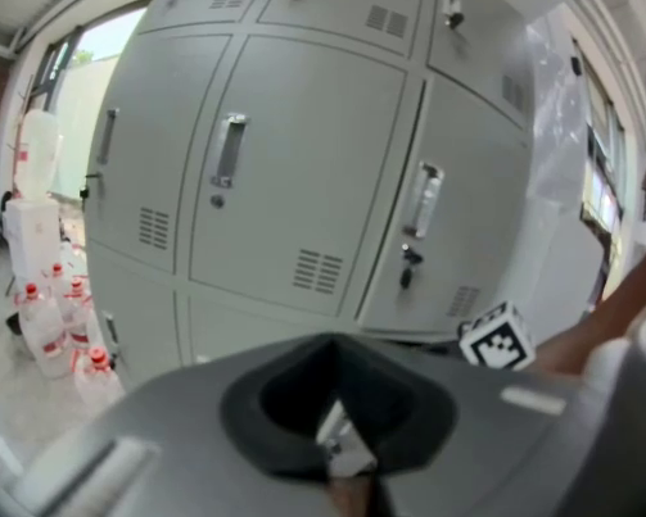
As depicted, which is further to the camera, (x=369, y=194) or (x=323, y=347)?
(x=369, y=194)

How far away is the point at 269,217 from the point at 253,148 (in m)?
0.10

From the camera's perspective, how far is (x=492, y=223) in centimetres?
27.5

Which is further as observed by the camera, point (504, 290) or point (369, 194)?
point (504, 290)

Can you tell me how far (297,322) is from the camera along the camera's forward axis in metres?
0.32

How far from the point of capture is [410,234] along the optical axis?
26.7 cm

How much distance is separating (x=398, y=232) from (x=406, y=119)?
17.3cm

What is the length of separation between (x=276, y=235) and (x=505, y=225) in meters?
0.42

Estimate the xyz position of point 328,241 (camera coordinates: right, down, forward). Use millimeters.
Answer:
(8, -25, 282)

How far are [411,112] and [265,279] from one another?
13.55 inches

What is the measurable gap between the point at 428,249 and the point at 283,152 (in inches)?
10.35

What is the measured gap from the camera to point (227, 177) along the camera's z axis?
0.25 metres

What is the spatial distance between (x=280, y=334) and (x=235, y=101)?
381 millimetres

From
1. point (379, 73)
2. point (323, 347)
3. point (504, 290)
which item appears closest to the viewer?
point (323, 347)

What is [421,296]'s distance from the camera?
0.30 meters

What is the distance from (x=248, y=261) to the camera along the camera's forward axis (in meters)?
0.29

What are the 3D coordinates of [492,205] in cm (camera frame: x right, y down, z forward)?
(30.1, -8.8, 26.4)

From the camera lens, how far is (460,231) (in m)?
0.27

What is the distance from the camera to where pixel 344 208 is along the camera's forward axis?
0.27 meters

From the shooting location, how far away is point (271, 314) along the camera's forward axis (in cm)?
31.7

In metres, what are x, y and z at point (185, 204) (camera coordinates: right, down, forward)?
(-0.215, -0.080, 0.258)

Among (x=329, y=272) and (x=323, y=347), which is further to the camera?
(x=329, y=272)

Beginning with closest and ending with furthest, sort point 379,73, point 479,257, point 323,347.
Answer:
point 323,347
point 379,73
point 479,257
